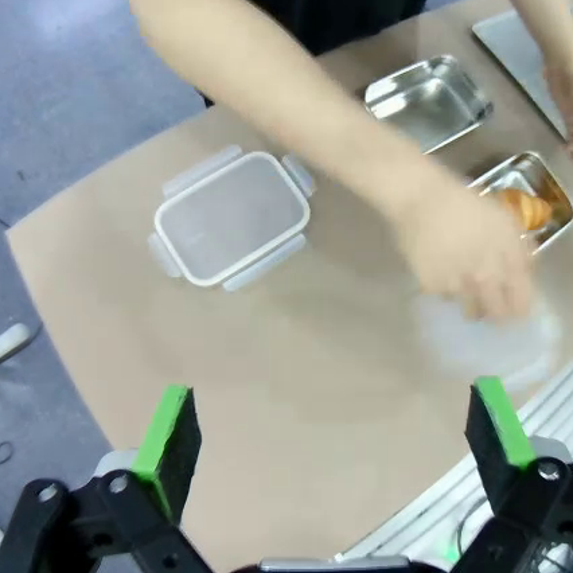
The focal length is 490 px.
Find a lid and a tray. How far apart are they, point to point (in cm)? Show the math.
Lid: pixel (230, 218), depth: about 62.1 cm
Tray: pixel (431, 100), depth: about 72.9 cm
Difference in the image plane: about 34.7 cm
Depth difference = 72.9 - 62.1 = 10.8 cm
Total distance = sqrt(difference in the image plane^2 + depth difference^2) = sqrt(34.7^2 + 10.8^2) = 36.3 cm
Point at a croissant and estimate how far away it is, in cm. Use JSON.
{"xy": [531, 210], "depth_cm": 65.4}
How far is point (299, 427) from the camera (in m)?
0.570
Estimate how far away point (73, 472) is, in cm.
126.2
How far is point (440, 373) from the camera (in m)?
0.616
